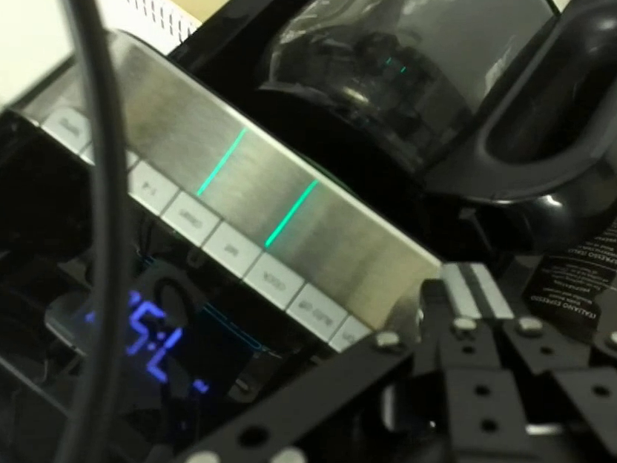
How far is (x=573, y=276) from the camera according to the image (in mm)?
336

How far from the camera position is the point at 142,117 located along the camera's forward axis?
18.5cm

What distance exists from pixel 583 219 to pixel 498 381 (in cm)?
10.3

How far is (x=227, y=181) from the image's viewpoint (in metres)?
0.18

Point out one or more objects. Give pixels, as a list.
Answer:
- dark cable (101, 197)

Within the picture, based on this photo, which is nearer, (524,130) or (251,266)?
(251,266)

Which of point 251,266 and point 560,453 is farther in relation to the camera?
point 251,266

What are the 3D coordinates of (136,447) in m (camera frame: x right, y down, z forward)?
(-0.046, 0.059, 0.153)

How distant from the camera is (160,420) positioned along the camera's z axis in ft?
0.51

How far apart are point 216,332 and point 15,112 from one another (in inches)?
3.90

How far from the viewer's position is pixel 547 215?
0.578ft

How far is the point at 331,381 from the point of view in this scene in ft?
0.35

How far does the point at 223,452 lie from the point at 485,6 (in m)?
0.24

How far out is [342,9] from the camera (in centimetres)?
25.3

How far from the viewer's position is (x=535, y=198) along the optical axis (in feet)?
0.57

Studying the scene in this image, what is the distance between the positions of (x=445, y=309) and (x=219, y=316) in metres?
0.07

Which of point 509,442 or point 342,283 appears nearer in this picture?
point 509,442

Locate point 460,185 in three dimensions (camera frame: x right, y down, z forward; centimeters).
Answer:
(5.7, -1.7, 19.9)
